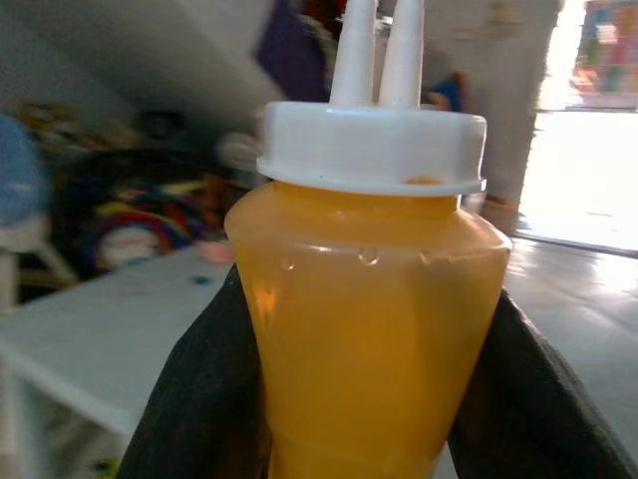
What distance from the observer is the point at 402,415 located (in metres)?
0.060

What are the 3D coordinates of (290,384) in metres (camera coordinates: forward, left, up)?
(0.061, 0.004, -0.023)

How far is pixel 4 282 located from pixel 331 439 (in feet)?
3.885

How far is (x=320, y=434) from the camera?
62 mm

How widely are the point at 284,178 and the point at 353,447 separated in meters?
0.043

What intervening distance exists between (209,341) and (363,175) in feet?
0.109

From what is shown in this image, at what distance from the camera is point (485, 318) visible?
6.0cm

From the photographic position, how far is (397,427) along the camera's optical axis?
0.200 feet

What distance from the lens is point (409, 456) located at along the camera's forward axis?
0.210 ft

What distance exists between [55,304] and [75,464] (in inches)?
15.25

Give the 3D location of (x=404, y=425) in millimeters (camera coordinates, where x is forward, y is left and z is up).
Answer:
(61, -13, -29)

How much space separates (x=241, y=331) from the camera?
60 mm

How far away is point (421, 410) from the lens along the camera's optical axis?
0.198 feet

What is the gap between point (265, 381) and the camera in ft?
0.204

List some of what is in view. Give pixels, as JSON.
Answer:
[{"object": "orange squeeze bottle", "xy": [370, 329]}]
